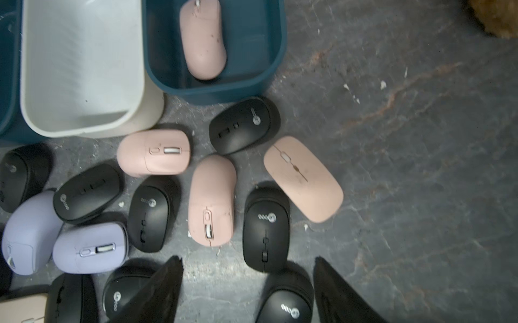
If the image were cropped to keep only x < width / 2, would the pink mouse @ (152, 151) be cut out? -> no
Turn this photo 90° to the right: does the pink mouse @ (152, 151) end up above or below the black mouse @ (247, 123)? -> above
